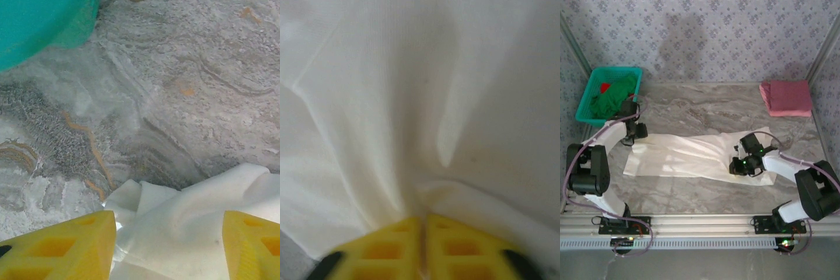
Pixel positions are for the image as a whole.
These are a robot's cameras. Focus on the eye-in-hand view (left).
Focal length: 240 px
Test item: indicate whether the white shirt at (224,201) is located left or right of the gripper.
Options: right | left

right

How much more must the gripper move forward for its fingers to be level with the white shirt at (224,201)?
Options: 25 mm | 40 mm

40 mm

